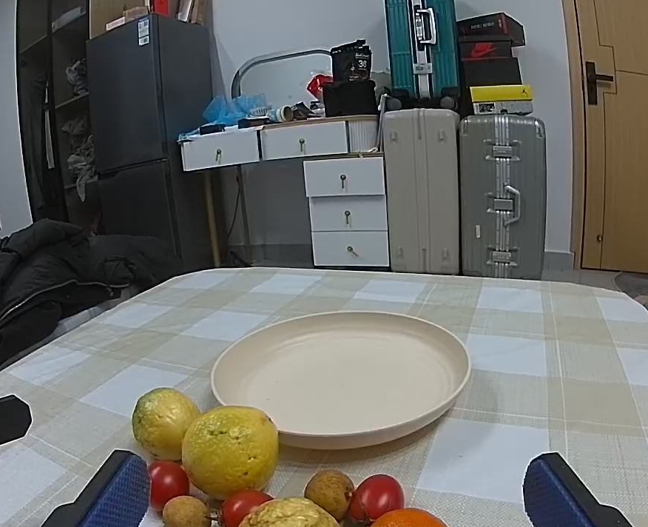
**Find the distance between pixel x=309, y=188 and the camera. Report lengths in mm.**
Depth: 2419 millimetres.

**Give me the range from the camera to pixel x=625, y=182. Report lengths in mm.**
2646 millimetres from the camera.

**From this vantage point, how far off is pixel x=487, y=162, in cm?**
Roughly 208.0 centimetres.

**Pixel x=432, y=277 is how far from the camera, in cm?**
63.8 centimetres, roughly.

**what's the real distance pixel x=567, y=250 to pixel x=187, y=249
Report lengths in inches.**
I'd say 103.6 inches.

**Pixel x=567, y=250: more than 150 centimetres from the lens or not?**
Yes

